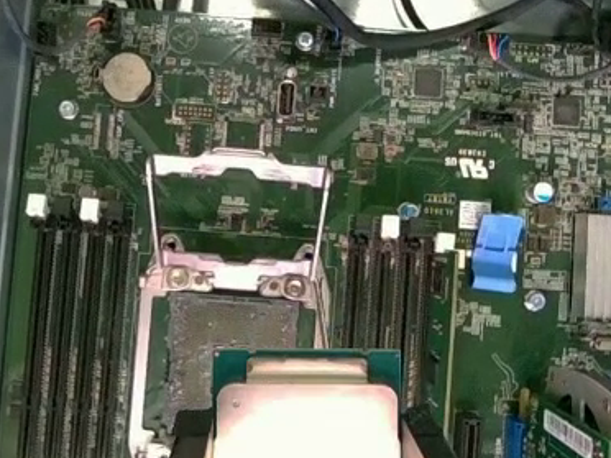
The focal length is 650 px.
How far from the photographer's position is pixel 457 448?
0.868ft

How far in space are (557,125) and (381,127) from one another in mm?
73

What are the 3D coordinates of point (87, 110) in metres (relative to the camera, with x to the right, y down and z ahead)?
(-0.089, -0.048, 0.259)

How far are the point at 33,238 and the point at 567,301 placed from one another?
0.216m

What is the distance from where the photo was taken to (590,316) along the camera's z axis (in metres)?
0.262

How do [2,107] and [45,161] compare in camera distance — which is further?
[45,161]

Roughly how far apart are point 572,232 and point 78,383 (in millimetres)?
207

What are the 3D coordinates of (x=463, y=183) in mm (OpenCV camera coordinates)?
(64, -19, 269)

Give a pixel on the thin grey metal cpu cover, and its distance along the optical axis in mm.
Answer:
(237, 161), 258 mm

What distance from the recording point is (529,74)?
10.58 inches

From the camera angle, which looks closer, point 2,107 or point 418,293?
point 2,107

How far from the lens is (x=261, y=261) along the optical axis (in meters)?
0.258

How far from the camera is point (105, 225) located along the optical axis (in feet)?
0.833

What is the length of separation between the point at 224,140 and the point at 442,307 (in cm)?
10.9

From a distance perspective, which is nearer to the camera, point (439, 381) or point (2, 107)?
point (2, 107)

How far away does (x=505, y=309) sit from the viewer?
0.888 ft

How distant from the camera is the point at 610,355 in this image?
0.898 ft

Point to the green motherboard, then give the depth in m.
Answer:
(486, 148), 0.269 m

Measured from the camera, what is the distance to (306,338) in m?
0.264
